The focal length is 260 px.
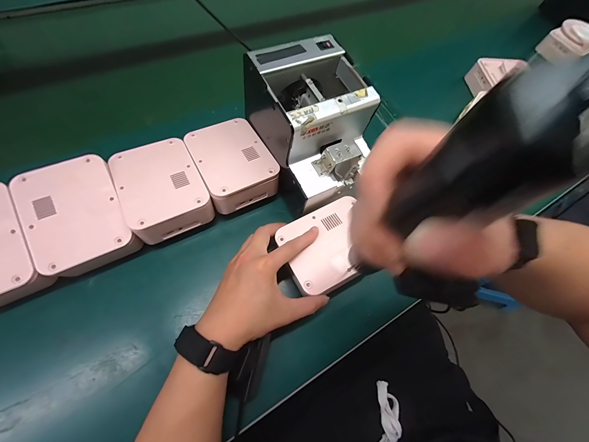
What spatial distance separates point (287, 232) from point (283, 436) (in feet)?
0.925

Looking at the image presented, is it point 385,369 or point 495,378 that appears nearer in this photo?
point 385,369

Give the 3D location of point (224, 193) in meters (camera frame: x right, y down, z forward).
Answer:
(-0.089, -0.035, 0.323)

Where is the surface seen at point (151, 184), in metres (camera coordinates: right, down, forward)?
(-0.181, -0.047, 0.325)

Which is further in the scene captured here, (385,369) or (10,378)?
(385,369)

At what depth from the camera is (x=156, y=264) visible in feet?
1.160

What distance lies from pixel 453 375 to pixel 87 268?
0.574 meters

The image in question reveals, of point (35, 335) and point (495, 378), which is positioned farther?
point (495, 378)

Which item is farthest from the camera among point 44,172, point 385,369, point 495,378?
point 495,378

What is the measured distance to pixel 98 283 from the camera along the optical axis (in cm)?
33.3

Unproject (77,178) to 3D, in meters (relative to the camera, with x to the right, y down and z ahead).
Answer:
(-0.260, -0.051, 0.308)

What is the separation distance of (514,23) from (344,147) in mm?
868

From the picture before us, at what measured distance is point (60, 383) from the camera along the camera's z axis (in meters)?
0.275

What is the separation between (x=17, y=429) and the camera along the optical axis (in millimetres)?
262

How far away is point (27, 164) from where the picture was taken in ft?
1.403

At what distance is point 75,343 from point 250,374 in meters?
0.211

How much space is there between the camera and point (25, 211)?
28.8 centimetres

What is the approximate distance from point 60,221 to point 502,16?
1.210 meters

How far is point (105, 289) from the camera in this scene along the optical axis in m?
0.334

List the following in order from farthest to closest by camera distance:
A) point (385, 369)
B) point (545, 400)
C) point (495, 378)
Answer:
point (495, 378), point (545, 400), point (385, 369)

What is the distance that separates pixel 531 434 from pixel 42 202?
5.054ft

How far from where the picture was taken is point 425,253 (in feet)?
0.343

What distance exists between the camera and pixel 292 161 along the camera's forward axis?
0.349 meters
